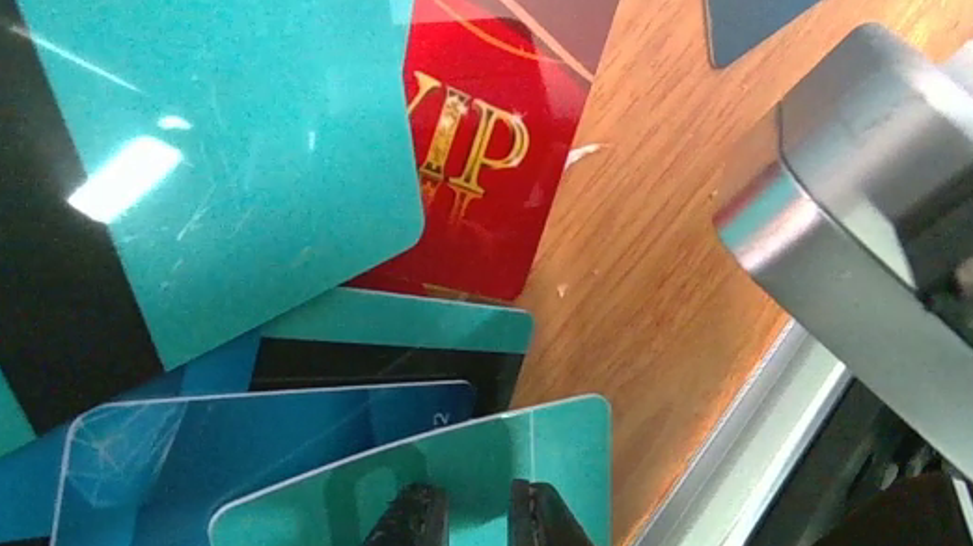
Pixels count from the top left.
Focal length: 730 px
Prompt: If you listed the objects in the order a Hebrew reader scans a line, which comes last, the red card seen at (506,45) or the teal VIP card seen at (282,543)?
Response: the teal VIP card

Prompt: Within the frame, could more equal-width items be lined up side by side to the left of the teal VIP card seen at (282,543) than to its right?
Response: no

